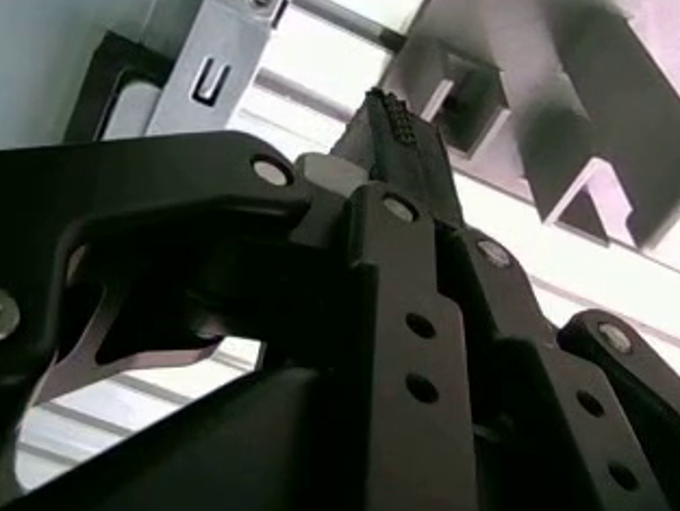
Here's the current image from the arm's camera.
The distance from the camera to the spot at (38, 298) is 8.1cm.
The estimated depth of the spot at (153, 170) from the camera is 10.7cm.
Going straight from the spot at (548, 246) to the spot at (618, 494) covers 34.9cm.
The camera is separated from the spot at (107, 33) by 19.2cm.
